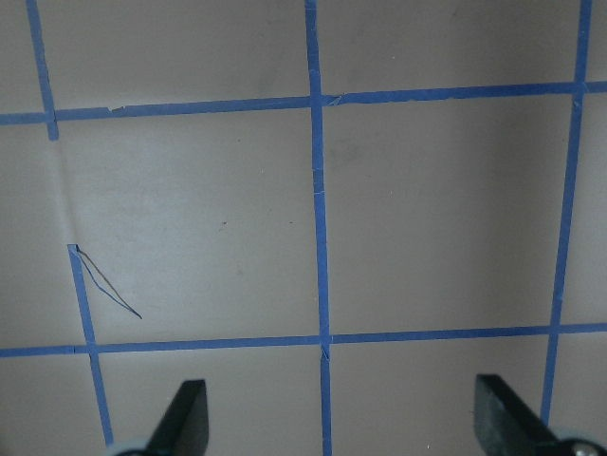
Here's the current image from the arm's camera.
Prompt: Would you say pixel (x=342, y=385) lies more than 9.4 inches from where the camera is? Yes or no?
Response: yes

Prompt: Would you say pixel (x=308, y=109) lies more than 20 inches from where the camera is? Yes or no?
Response: no

Prompt: Would you say pixel (x=54, y=292) lies more than 40 inches from where the camera is? Yes or no?
Response: no

Prompt: Would you say pixel (x=213, y=227) lies more than 40 inches from where the camera is? Yes or no?
Response: no

Prompt: Would you say pixel (x=91, y=402) lies more than 8 inches from where the camera is? Yes or no?
Response: yes

Prompt: Would you say pixel (x=201, y=189) lies more than 8 inches from where the camera is? Yes or no?
Response: yes

Prompt: Pixel (x=213, y=227) to pixel (x=54, y=292), how far in inches? Just the number.
Response: 7.1

